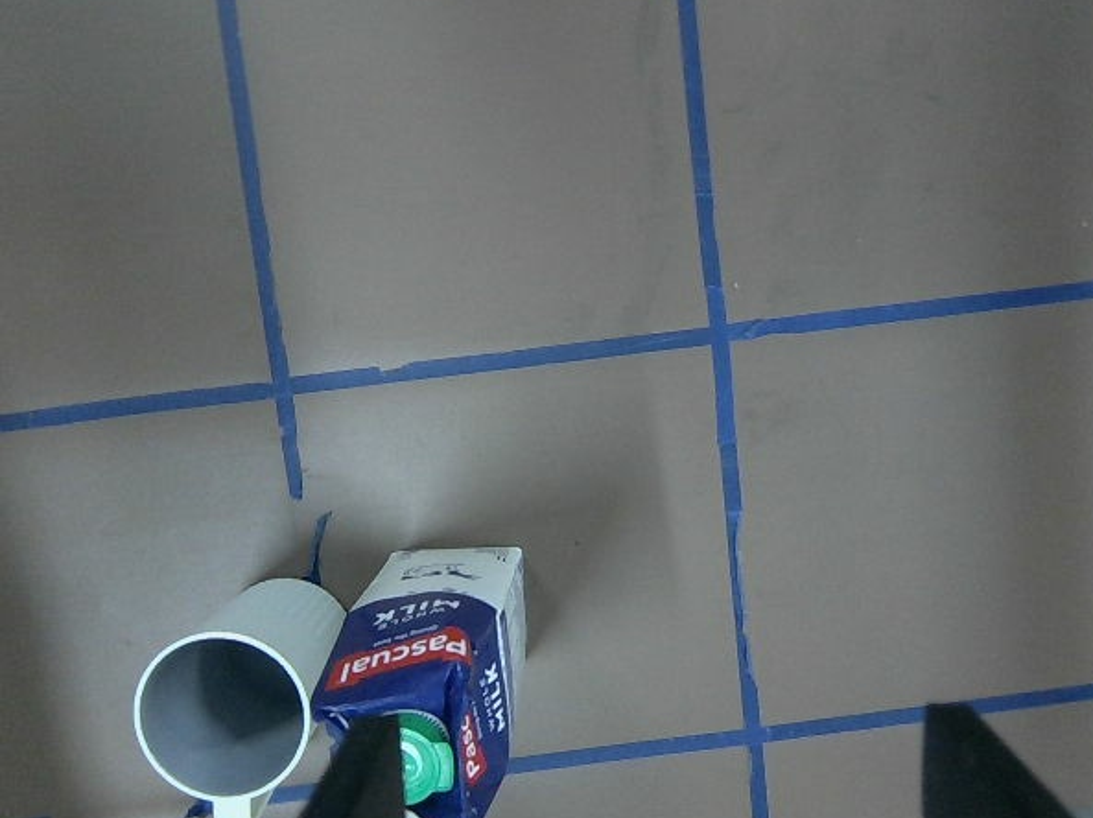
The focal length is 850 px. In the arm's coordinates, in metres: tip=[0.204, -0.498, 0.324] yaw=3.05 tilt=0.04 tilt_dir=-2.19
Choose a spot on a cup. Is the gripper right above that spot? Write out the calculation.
Cup: at (223, 699)
Where the gripper would land: (606, 484)
Gap right in the picture ≈ -0.211 m
Gap up in the picture ≈ -0.110 m
Picture right, in the arm's axes = (cos(yaw), sin(yaw)) = (cos(3.05), sin(3.05)) = (-0.996, 0.091)
Picture up, in the arm's axes = (-sin(yaw), cos(yaw)) = (-0.091, -0.996)
Move = gap right × picture right + gap up × picture up = -0.211 × (-0.996, 0.091) + (-0.110) × (-0.091, -0.996) = (0.220, 0.090) m
Target = tip + move = (0.204, -0.498) + (0.220, 0.090) = (0.424, -0.408) m
Distance to move = √(0.220² + 0.090²) = 0.238 m
Lined up (within 0.02 m)? 0.238 ≥ 0.02, so no
